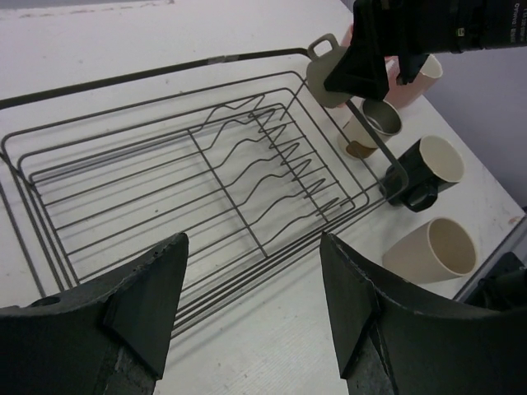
Query: For alignment with the tan cup at (420, 258), what lateral step should the arm take in metres? Answer in JSON. Positive means right.
Result: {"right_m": 0.208}
Query: i need the depth for the tan cup at (420, 258)
Give it in metres. Answer in JSON.
Result: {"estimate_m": 0.418}
Query: What side-to-side motion aligns the claw with the metal-lined cup at (356, 141) in metres? Answer in JSON. Use signs: + is right.
Result: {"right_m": 0.156}
Query: how far to the rack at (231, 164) from the fingertips
Give it in metres. Answer in JSON.
Result: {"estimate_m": 0.329}
Query: Find the depth of the metal-lined cup at (356, 141). Give it in metres. Answer in JSON.
Result: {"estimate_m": 0.533}
